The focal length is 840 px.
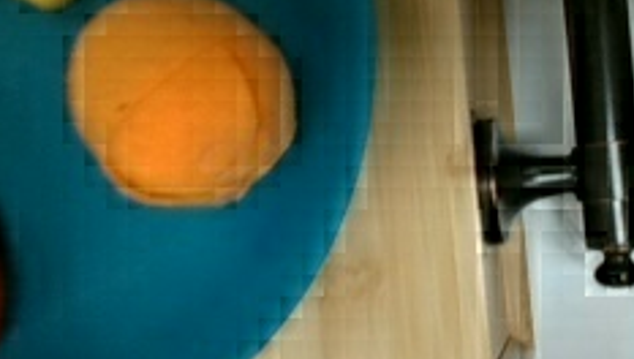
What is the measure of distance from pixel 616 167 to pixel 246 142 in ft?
0.41

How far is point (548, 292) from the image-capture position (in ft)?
1.19

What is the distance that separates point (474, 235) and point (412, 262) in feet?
0.07

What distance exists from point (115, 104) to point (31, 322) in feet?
0.35

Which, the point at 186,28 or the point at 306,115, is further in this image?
the point at 306,115

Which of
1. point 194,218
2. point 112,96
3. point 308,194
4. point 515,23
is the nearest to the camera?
point 112,96

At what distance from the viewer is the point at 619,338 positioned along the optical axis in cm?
35.3

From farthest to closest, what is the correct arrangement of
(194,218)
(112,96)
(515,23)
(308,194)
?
(515,23) → (194,218) → (308,194) → (112,96)

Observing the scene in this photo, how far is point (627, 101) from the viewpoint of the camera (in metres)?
0.27

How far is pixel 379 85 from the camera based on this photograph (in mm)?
252

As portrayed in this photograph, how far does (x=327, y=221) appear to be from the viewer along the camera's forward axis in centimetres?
23.5

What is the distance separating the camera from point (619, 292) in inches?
13.87

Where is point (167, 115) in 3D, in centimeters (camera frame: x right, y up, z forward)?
(-3.6, 1.5, 21.0)

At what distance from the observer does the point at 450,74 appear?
245 millimetres

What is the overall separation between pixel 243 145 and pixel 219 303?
0.06 m

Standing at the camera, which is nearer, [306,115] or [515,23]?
[306,115]

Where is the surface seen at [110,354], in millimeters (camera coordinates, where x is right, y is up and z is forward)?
(-63, -54, 271)

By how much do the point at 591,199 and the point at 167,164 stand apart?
139mm

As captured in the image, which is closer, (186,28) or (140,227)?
(186,28)

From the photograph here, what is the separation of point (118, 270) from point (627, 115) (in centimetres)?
17.1

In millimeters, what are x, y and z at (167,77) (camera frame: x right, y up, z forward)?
(-36, 25, 212)

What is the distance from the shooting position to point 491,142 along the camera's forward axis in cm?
27.3

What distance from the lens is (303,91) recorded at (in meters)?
0.25
